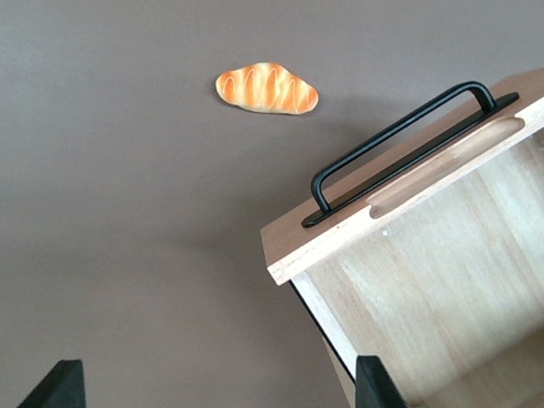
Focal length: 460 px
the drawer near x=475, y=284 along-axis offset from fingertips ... 11 inches
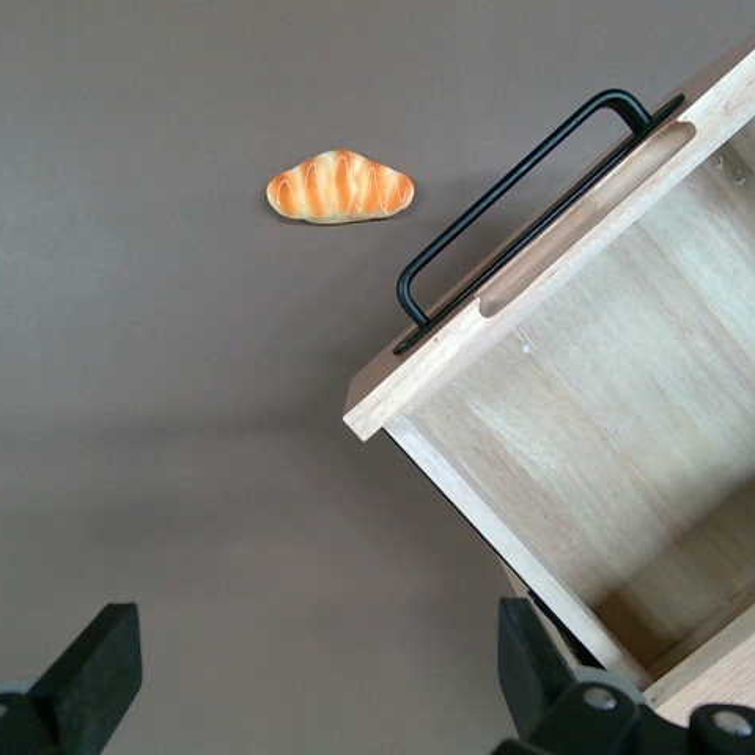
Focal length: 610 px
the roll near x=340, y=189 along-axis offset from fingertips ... 16 inches
